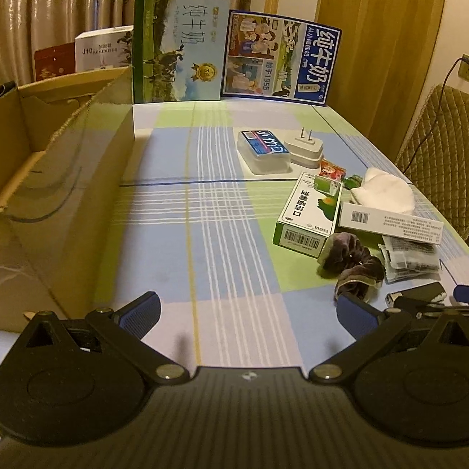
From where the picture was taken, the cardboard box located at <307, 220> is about 26.1cm away.
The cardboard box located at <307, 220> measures 5.6cm across.
